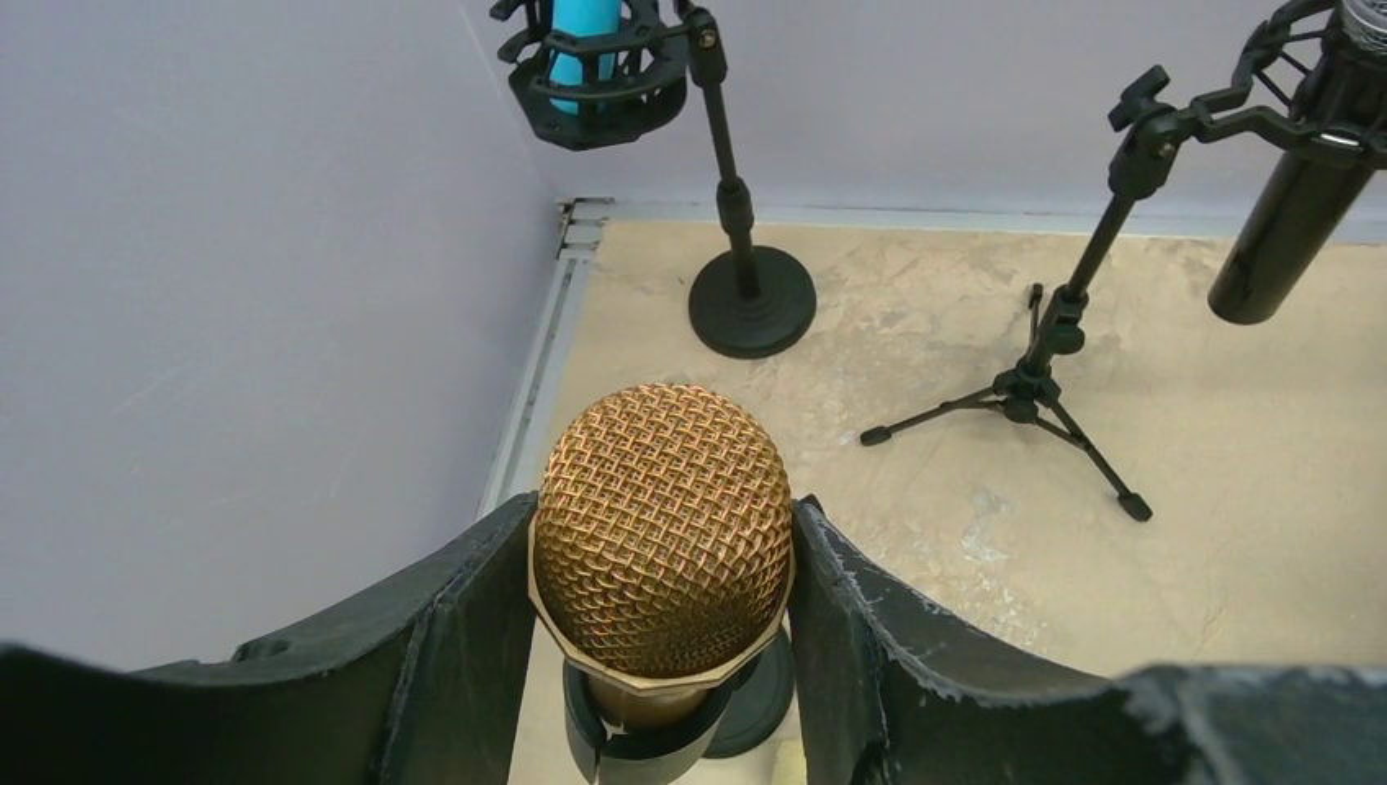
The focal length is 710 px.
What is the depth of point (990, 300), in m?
0.581
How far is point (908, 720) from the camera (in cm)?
6.6
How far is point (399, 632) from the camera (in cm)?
7.8
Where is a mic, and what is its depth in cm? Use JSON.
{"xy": [1312, 188], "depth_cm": 31.6}
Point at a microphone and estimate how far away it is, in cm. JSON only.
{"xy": [661, 555], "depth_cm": 11.1}
